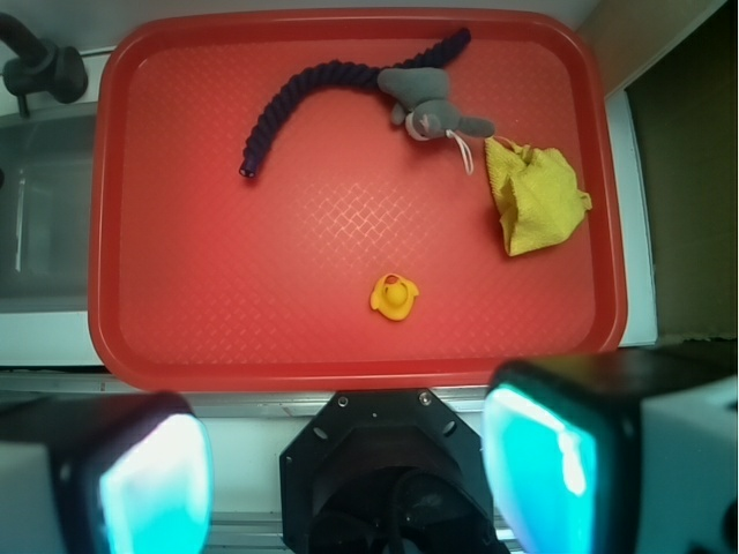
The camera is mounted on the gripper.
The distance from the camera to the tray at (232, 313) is 282 millimetres.
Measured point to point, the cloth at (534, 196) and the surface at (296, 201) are 174 millimetres apart.
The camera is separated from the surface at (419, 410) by 257 millimetres.
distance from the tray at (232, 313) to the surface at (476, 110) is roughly 244 millimetres
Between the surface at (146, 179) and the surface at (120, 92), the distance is 76 millimetres.
